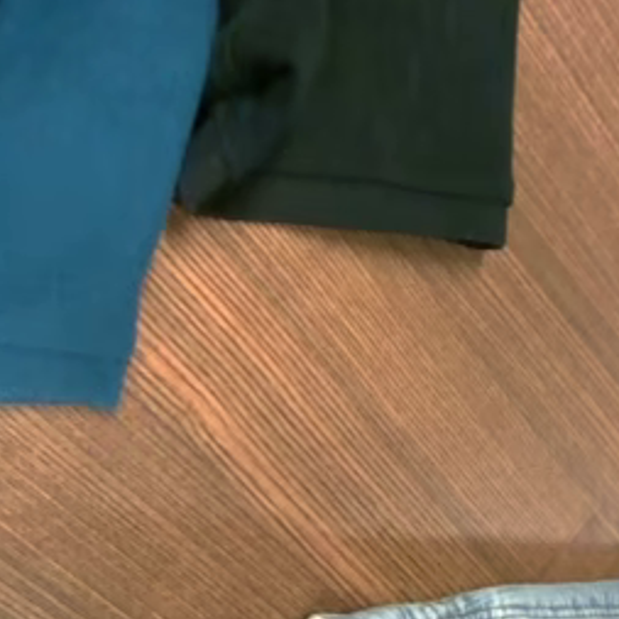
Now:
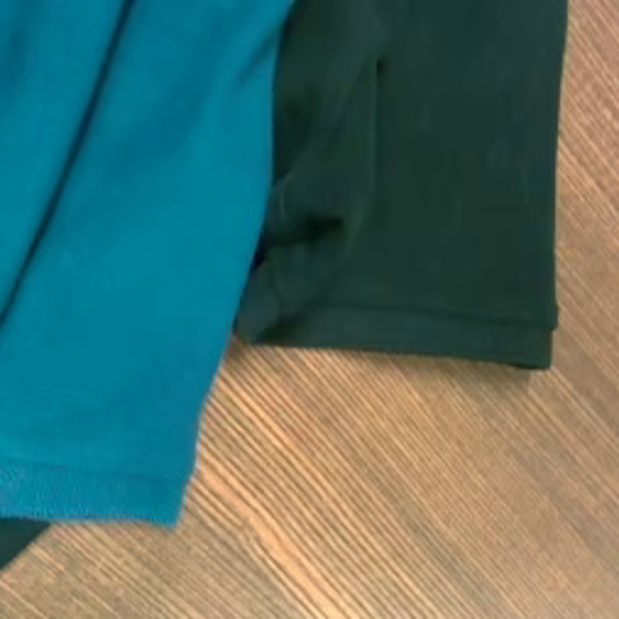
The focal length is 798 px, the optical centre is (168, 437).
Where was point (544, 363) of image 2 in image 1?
[498, 242]
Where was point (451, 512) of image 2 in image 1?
[401, 398]
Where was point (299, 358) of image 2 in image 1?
[246, 232]
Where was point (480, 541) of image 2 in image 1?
[429, 428]
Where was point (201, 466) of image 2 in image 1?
[143, 346]
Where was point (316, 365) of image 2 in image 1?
[264, 241]
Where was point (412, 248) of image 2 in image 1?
[366, 114]
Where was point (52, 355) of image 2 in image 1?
out of view
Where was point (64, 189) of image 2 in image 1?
out of view
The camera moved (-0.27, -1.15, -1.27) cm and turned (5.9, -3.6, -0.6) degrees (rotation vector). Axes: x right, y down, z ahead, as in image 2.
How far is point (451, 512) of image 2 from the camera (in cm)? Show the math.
Match in image 1: (401, 398)
Lens distortion: small
With the camera's turn undone = (401, 398) rotated by (-5.9, 3.6, 0.6) degrees = (457, 483)
Parallax in y = 483 - 512 = -29 px
Pixels from centre = 483 - 437 = 46 px
Depth = (focal length × move down - pixels from centre × move ahead) / parallax = (798 × (-1.15) - 46 × (-1.27)) / (-29) = (-917.7 - (-58.42)) / (-29) = -859.28 / (-29) = 29.6 cm
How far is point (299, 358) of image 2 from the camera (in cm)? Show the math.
Match in image 1: (246, 232)
Lens distortion: small
With the camera's turn undone = (246, 232) rotated by (-5.9, 3.6, 0.6) degrees = (297, 317)
Parallax in y = 317 - 358 = -41 px
Pixels from centre = 317 - 437 = -120 px
Depth = (focal length × move down - pixels from centre × move ahead) / parallax = (798 × (-1.15) - (-120) × (-1.27)) / (-41) = (-917.7 - 152.4) / (-41) = -1070.1 / (-41) = 26.1 cm
